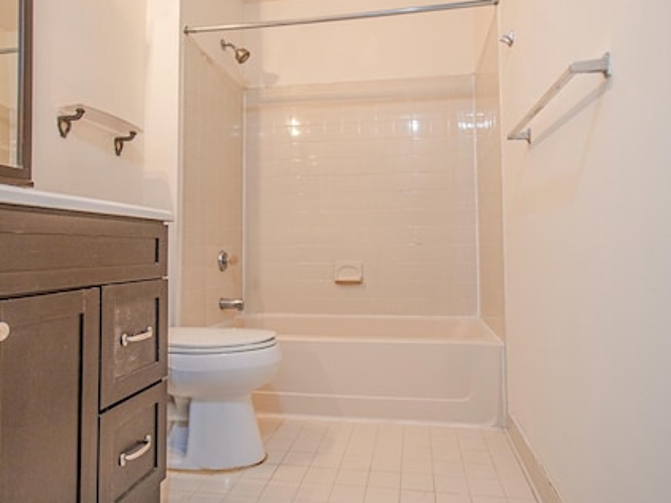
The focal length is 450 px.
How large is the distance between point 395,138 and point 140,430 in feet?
7.03

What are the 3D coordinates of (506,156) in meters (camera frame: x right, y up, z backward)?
(0.73, 0.41, -1.85)

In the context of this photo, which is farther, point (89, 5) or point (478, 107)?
point (478, 107)

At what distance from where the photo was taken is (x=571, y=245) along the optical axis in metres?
1.10

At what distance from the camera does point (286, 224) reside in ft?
9.46

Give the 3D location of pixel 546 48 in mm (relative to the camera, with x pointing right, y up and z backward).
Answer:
(625, 603, -1279)

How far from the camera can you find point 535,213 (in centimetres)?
143

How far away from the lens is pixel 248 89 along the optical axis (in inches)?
113

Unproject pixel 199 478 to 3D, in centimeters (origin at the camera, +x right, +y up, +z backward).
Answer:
(-47, -78, -161)

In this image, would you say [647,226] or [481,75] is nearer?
[647,226]

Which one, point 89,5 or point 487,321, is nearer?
point 89,5

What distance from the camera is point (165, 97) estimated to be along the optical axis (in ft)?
6.66

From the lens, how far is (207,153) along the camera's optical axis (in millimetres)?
2348

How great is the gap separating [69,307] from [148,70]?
1471mm

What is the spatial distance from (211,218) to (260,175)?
612 millimetres

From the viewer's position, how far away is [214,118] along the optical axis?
244 cm

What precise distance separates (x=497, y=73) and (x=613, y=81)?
1.28m

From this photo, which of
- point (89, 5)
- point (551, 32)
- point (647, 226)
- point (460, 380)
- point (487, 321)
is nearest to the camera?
point (647, 226)

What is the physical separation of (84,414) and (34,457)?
135mm

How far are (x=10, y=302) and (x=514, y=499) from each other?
1.46m

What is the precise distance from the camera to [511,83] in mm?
1748

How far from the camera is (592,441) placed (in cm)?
100

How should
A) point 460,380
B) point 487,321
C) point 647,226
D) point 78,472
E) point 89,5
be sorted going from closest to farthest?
1. point 647,226
2. point 78,472
3. point 89,5
4. point 460,380
5. point 487,321
